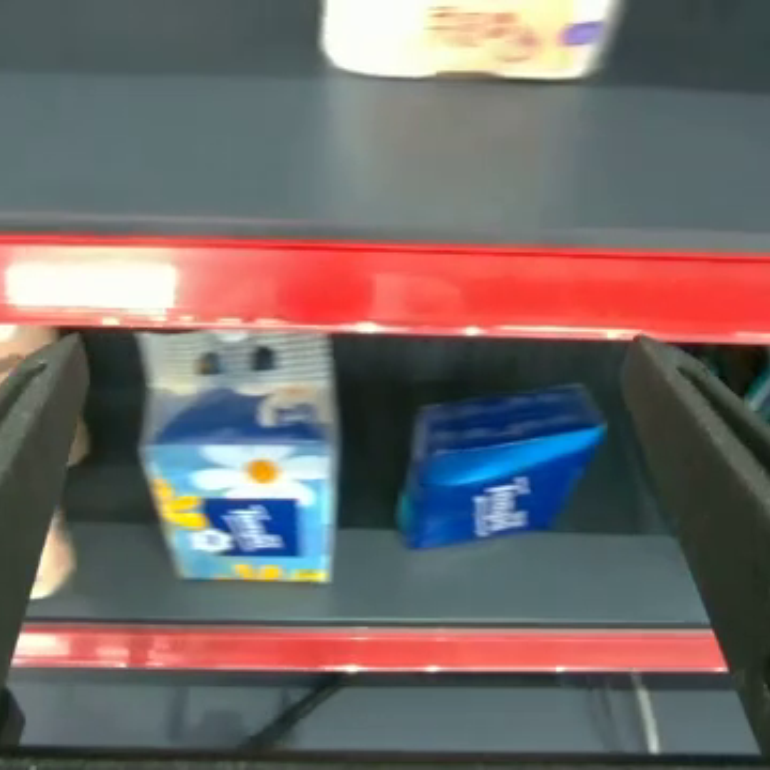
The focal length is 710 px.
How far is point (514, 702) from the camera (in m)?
0.911
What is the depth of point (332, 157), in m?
0.327
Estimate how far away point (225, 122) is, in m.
0.349
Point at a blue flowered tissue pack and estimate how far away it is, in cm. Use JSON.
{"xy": [240, 426], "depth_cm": 48.2}
